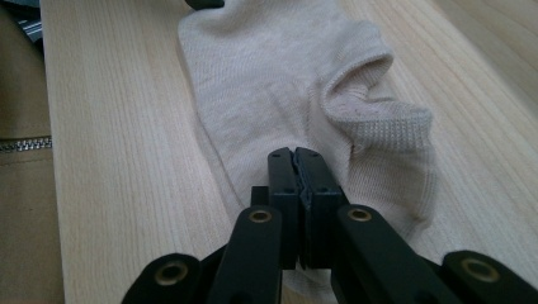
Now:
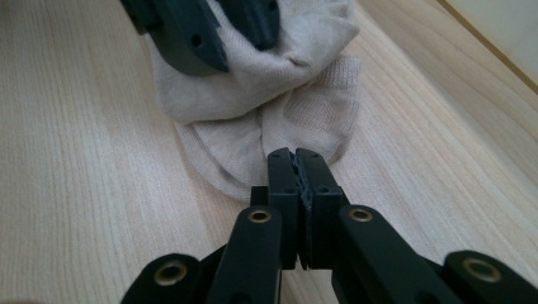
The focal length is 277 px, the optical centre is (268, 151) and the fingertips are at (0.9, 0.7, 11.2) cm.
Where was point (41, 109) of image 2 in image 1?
[106, 110]
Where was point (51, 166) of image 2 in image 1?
[117, 166]
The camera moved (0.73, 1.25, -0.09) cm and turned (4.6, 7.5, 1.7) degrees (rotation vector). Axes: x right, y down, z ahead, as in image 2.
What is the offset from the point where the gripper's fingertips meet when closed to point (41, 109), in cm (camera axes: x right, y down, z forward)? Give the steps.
Match in image 1: (106, 110)
Lens distortion: small
With the camera's turn undone = (106, 110) rotated by (-4.6, -7.5, -1.7) degrees = (54, 136)
Shift in y = 136 - 109 = 27 px
Pixels from centre = 136 - 151 = -15 px
Depth = (focal length · move down - pixels from centre · move ahead) / shift = (277 · 1.25 - (-15) · (-0.09)) / 27 = (346.25 - 1.35) / 27 = 344.9 / 27 = 12.8 cm
Right of the camera = (x - centre x) · depth / focal length = (41 - 268) · 12.8 / 277 = -10.5 cm
Down from the camera = (y - centre y) · depth / focal length = (109 - 151) · 12.8 / 277 = -1.9 cm
From the fingertips = (right, down, depth) - fingertips = (-10.5, -1.9, 12.8) - (0.9, 0.7, 11.2) = (-11.4, -2.6, 1.6) cm
Is that point where the fingertips would close? no
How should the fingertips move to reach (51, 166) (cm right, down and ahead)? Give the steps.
Match in image 1: (117, 166)
Lens distortion: small
With the camera's turn undone = (117, 166) rotated by (-4.6, -7.5, -1.7) degrees = (65, 196)
Shift in y = 196 - 166 = 30 px
Pixels from centre = 196 - 151 = 45 px
Depth = (focal length · move down - pixels from centre · move ahead) / shift = (277 · 1.25 - 45 · (-0.09)) / 30 = (346.25 - (-4.05)) / 30 = 350.3 / 30 = 11.7 cm
Right of the camera = (x - centre x) · depth / focal length = (51 - 268) · 11.7 / 277 = -9.2 cm
Down from the camera = (y - centre y) · depth / focal length = (166 - 151) · 11.7 / 277 = 0.6 cm
From the fingertips = (right, down, depth) - fingertips = (-9.2, 0.6, 11.7) - (0.9, 0.7, 11.2) = (-10.1, -0.1, 0.5) cm
Is that point where the fingertips would close? no
